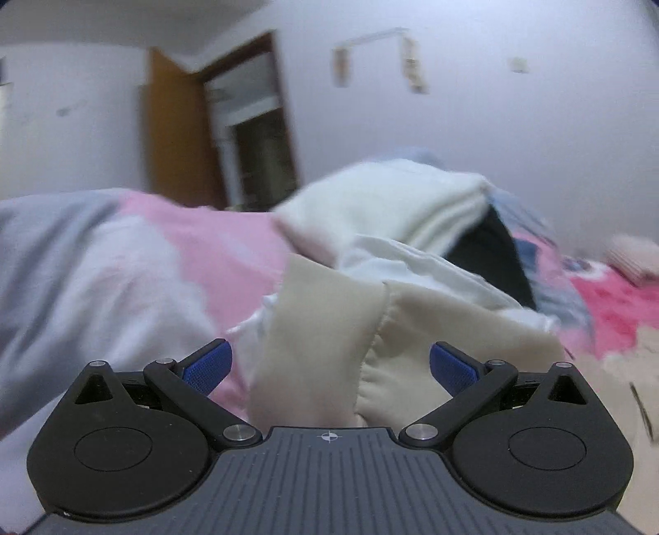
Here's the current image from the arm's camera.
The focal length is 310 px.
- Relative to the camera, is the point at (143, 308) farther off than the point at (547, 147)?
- Nope.
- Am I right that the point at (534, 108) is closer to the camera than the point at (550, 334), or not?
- Nope.
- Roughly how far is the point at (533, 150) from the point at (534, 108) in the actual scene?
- ~23.5 centimeters
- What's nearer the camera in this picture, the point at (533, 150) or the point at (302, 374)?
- The point at (302, 374) is closest.
